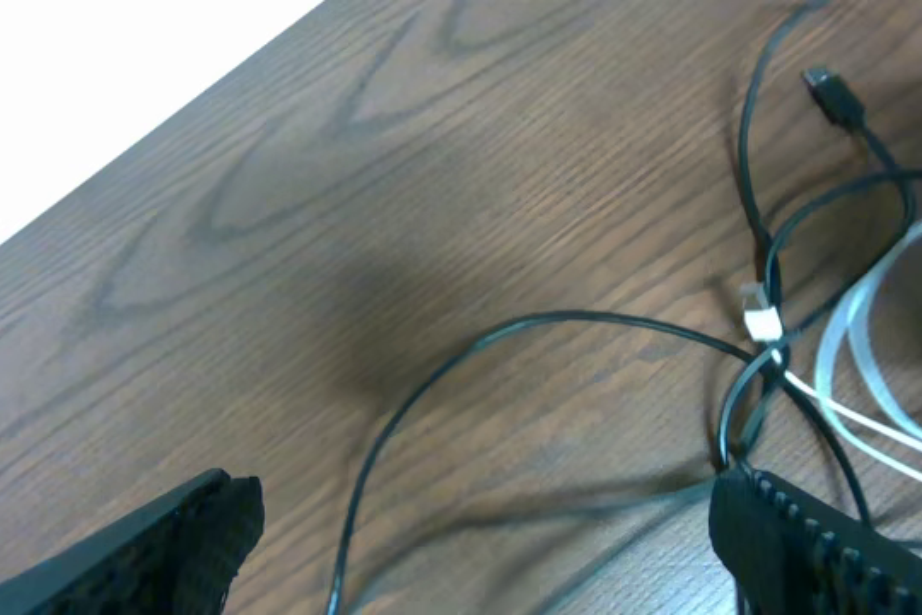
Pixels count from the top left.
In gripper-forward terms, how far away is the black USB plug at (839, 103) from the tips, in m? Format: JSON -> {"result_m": 0.263}
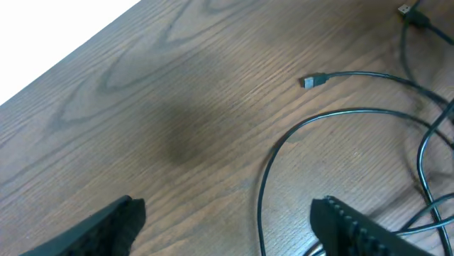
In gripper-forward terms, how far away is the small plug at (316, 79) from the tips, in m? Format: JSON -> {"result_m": 0.227}
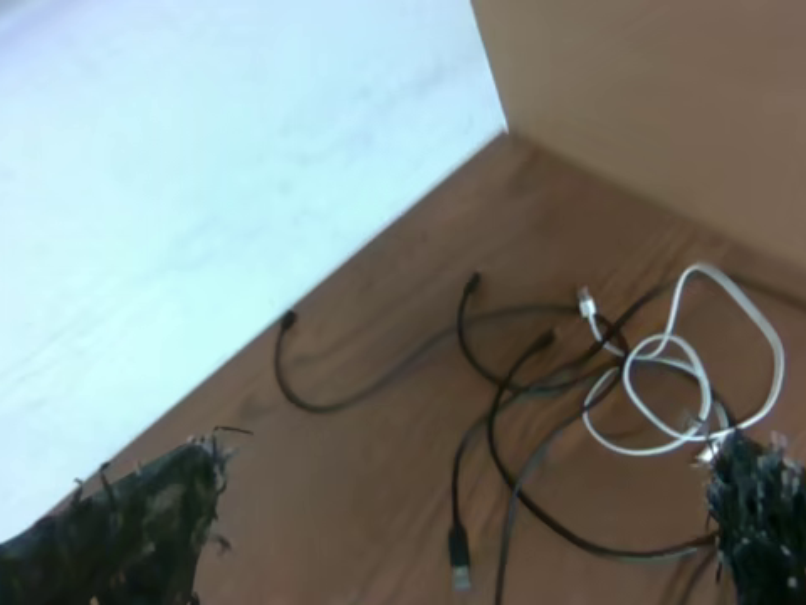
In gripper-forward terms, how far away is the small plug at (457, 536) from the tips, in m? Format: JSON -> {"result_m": 0.250}
